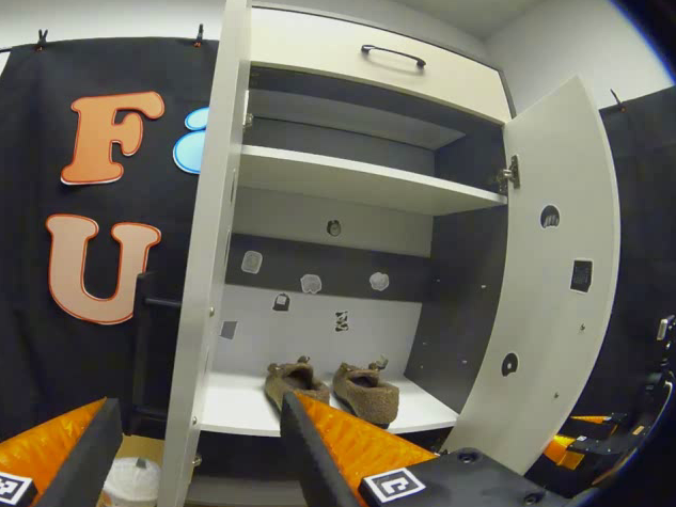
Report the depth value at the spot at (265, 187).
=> 67.8 cm
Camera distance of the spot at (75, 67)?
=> 68.7 cm
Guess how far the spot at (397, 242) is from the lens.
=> 80.6 cm
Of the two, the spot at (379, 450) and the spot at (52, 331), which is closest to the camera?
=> The spot at (379, 450)
